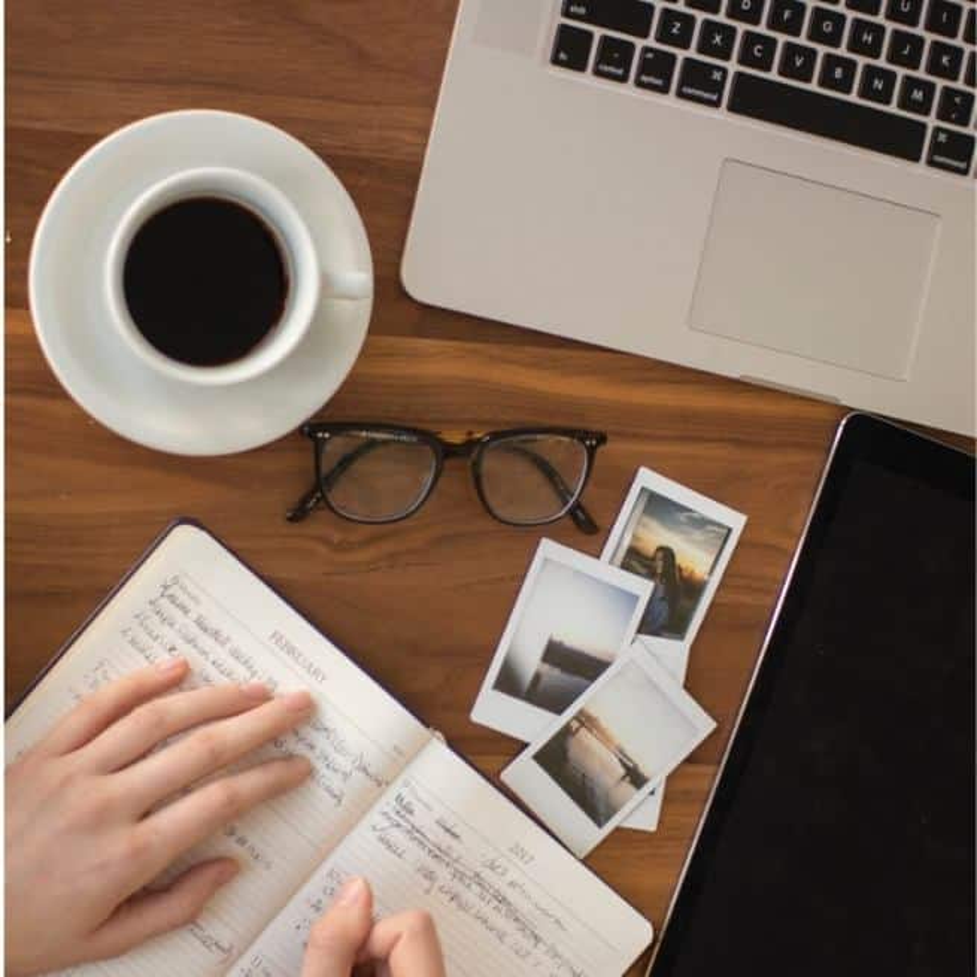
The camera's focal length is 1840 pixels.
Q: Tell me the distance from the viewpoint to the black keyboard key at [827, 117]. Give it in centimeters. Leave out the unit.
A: 85.0
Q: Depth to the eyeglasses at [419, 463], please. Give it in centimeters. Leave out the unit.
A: 85.0
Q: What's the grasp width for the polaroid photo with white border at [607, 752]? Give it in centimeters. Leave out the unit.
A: 5.6
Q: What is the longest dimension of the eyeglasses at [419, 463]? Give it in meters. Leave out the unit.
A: 0.127
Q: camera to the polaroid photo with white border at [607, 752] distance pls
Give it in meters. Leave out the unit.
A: 0.865
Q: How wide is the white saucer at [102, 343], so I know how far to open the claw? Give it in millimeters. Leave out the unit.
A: 143
